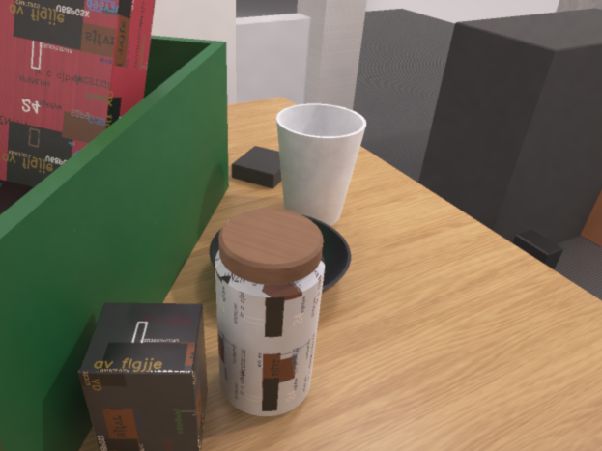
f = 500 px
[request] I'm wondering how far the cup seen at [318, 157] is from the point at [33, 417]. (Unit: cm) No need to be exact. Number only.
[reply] 32
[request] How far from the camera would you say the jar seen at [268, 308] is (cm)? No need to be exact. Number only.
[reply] 28
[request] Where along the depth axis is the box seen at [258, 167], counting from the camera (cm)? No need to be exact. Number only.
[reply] 61
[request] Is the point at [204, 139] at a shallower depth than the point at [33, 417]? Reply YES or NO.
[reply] NO
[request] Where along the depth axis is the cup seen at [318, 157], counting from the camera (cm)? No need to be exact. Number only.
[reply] 48
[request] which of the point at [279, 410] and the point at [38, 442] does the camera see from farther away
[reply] point at [279, 410]
